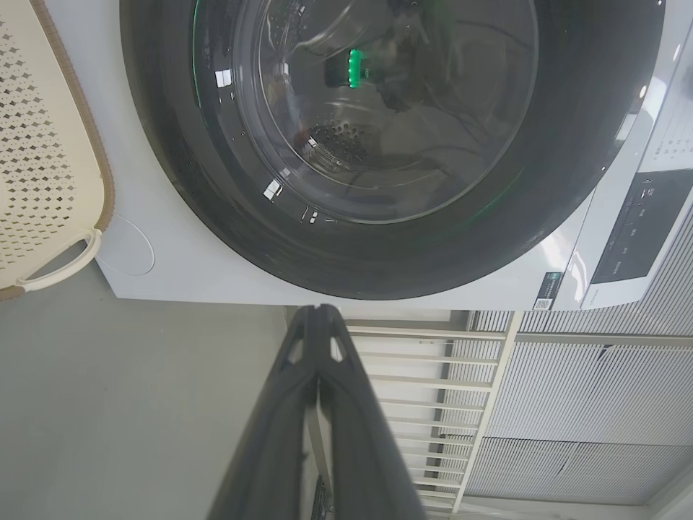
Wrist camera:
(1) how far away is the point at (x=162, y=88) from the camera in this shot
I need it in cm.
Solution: 31.5 cm.
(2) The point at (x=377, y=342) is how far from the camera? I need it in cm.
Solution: 162.5 cm.
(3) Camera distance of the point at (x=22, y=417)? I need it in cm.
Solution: 40.4 cm.
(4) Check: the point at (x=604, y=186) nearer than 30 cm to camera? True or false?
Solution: False.
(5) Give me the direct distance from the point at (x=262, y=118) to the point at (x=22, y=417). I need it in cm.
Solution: 47.3 cm.
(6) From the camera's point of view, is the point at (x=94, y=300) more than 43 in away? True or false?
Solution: False.
